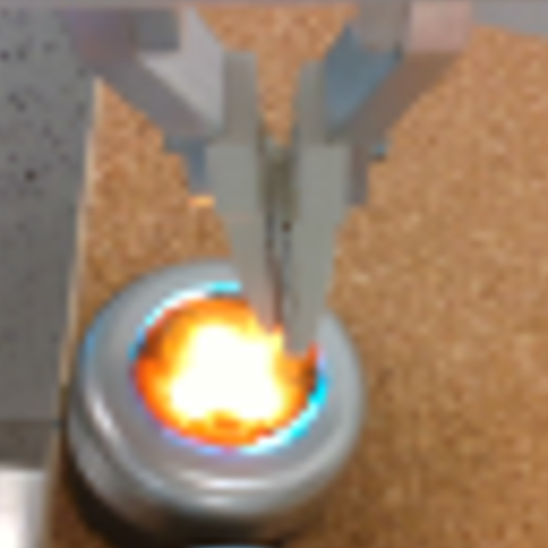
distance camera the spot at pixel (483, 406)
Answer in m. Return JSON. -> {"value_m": 0.266}
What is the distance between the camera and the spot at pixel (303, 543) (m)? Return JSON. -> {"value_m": 0.227}
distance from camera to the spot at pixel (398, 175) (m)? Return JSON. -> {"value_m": 0.320}
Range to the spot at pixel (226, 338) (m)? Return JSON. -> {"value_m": 0.207}
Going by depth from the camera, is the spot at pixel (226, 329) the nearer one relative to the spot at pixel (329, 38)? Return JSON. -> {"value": true}
